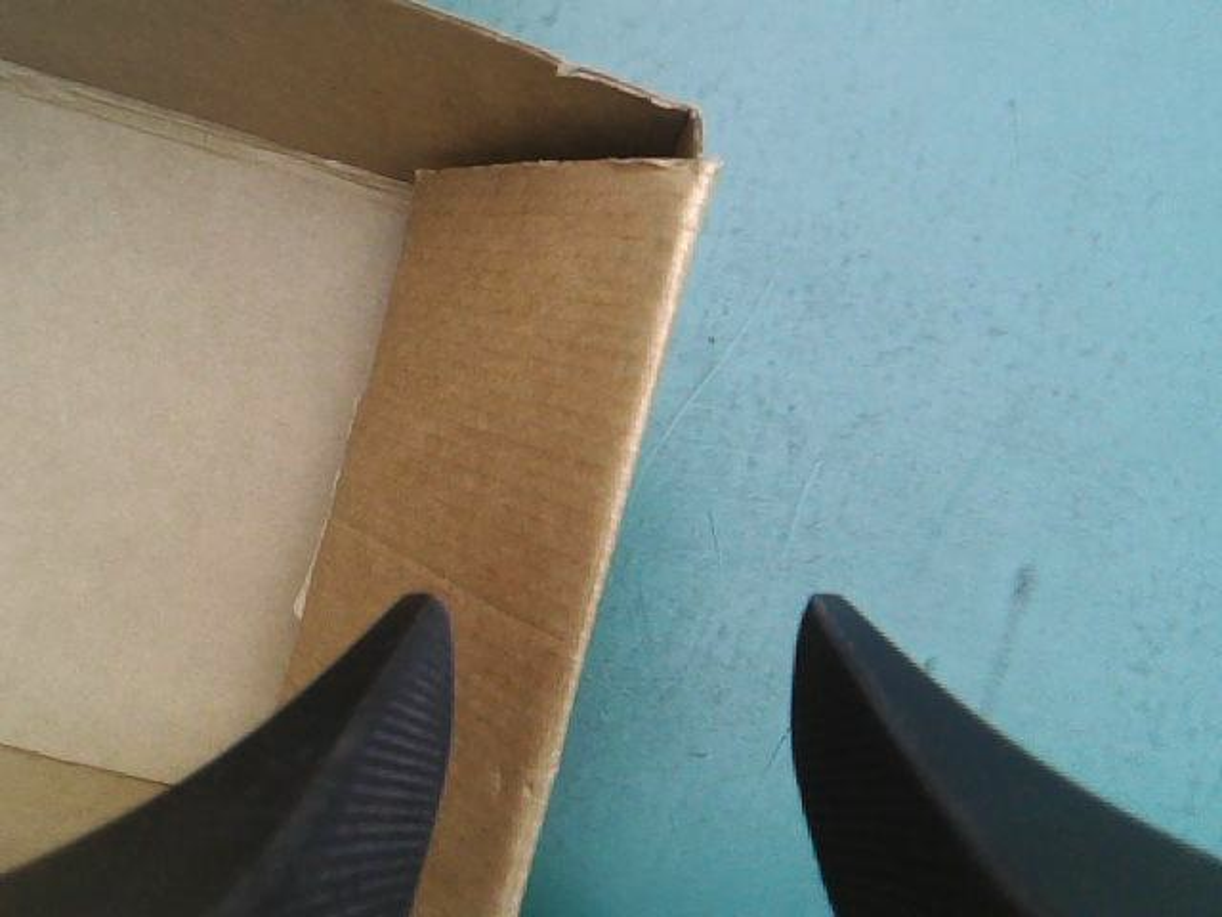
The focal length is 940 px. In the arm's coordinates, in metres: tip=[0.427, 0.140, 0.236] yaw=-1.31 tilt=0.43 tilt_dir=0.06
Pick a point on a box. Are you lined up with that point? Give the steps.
Box: pixel (346, 256)
Where the gripper would land: (601, 626)
Offset right in the picture ≈ -0.063 m
Offset up in the picture ≈ 0.084 m
Picture right, in the arm's axes = (cos(yaw), sin(yaw)) = (cos(-1.31), sin(-1.31)) = (0.258, -0.966)
Picture up, in the arm's axes = (-sin(yaw), cos(yaw)) = (0.966, 0.258)
Move = offset right · picture right + offset up · picture up = -0.063 · (0.258, -0.966) + 0.084 · (0.966, 0.258) = (0.065, 0.083) m
New position = tip + move = (0.427, 0.140) + (0.065, 0.083) = (0.492, 0.223) m
Distance to move = √(0.065² + 0.083²) = 0.105 m
Lined up (within 0.02 m)? 0.105 ≥ 0.02, so no
